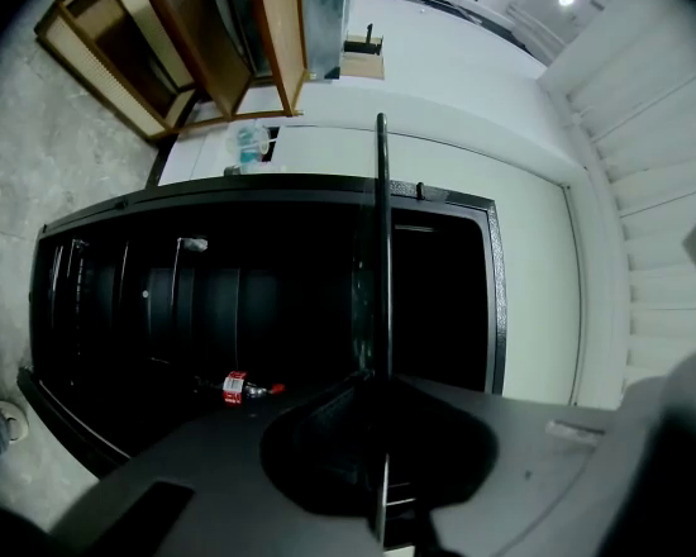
What's the distance from my viewpoint to point x=527, y=185 (centimetres)?

Roughly 87.1 cm.

Quick one: depth of point x=516, y=293 (centimetres)?

Roughly 78.4 cm.

How much more distant from the viewpoint is point x=320, y=170 than point x=223, y=158 (centimetres)?

Roughly 19.9 cm.

the depth at point x=532, y=324 (centimetres)?

Roughly 77.0 cm.

Out of point x=494, y=150 and point x=486, y=232, which is closer in?

Point x=486, y=232.

